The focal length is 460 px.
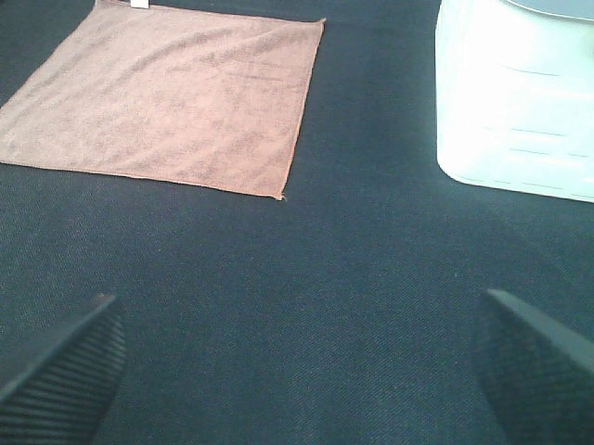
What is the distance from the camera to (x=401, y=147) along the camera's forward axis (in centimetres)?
51.3

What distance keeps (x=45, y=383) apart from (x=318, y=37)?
2.066ft

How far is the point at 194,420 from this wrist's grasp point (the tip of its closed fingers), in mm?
251

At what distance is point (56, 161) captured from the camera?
0.481m

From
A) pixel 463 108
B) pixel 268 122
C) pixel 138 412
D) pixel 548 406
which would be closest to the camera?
pixel 548 406

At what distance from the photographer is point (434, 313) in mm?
386

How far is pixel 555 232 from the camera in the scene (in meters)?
0.441

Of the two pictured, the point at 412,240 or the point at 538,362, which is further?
the point at 412,240

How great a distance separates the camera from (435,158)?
0.504 meters

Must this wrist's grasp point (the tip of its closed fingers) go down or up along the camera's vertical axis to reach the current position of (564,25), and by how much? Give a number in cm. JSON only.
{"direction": "up", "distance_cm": 15.4}

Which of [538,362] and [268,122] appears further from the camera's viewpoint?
[268,122]

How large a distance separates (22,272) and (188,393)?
0.184 meters

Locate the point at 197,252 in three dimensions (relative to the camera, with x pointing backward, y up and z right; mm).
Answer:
(-418, -42, -90)

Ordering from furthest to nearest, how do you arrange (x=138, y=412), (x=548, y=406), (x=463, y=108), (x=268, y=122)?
(x=268, y=122)
(x=463, y=108)
(x=138, y=412)
(x=548, y=406)

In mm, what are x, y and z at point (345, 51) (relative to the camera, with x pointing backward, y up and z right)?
(-631, 210, 66)

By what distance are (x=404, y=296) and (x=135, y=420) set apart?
0.227 m

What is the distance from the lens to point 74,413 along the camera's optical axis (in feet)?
0.312

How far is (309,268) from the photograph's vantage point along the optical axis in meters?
0.411

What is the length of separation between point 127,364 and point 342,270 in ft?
0.620

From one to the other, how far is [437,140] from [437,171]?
37 mm

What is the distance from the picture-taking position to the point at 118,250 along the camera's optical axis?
41.6cm

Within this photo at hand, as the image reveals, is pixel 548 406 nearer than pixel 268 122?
Yes

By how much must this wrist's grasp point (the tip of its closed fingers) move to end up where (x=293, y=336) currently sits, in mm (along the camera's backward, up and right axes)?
(-250, -73, -3)

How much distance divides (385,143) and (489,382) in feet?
1.388

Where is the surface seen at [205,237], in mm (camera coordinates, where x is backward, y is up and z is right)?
(-429, -29, -85)

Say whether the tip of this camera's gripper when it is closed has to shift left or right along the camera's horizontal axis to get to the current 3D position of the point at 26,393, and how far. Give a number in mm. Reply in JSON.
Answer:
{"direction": "left", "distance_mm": 46}

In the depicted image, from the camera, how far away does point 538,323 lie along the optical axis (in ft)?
0.321
